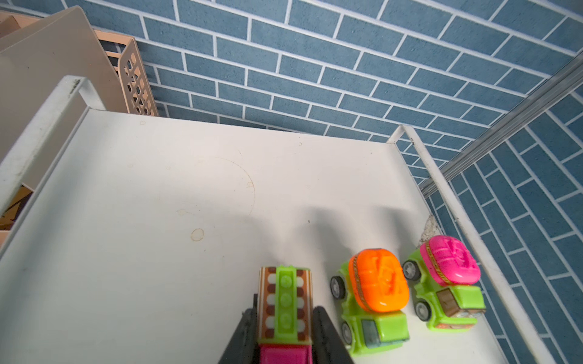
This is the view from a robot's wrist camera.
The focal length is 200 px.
Input: Which direction, left or right as seen in the image, should the orange-drum truck at pixel (376,281) be nudged to get it farther from the toy truck at pixel (286,292)?
Output: right
Input: Suppose the pink-drum truck at pixel (450,264) stays put and the toy truck at pixel (286,292) is blown toward it. Would the toy truck at pixel (286,292) drift to the right in the photo?
Output: yes
Input: If the pink-drum truck at pixel (450,264) slid a bit rightward in the camera's view, would the room between it and the gripper become larger or smaller?
Output: larger
